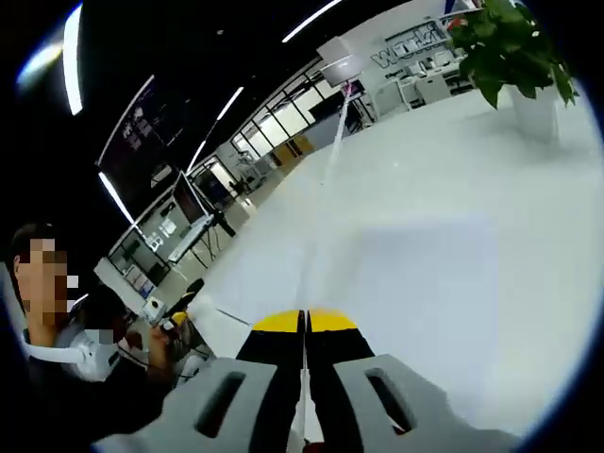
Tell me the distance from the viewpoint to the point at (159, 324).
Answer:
About 40.1 centimetres
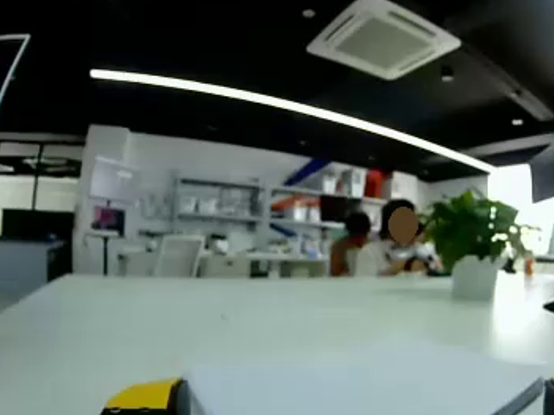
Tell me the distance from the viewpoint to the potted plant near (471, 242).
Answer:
About 80.4 centimetres
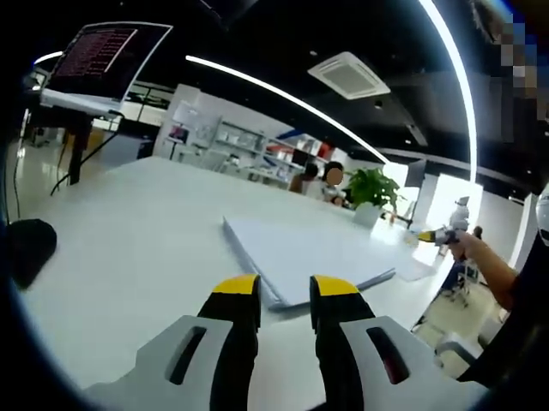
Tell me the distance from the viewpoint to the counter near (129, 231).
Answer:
About 16.7 centimetres
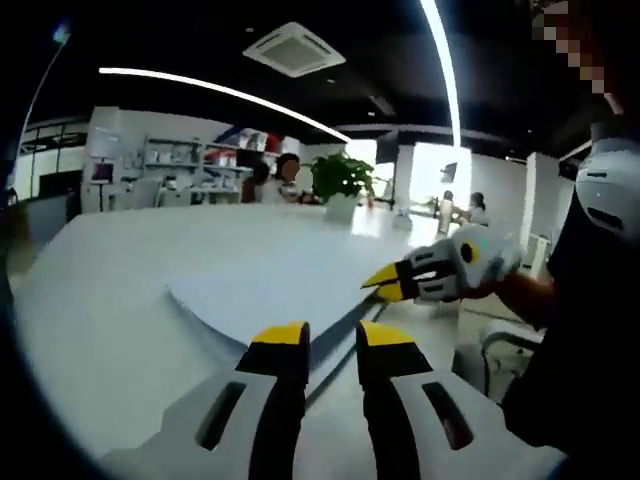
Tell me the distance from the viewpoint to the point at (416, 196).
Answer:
About 537.6 centimetres
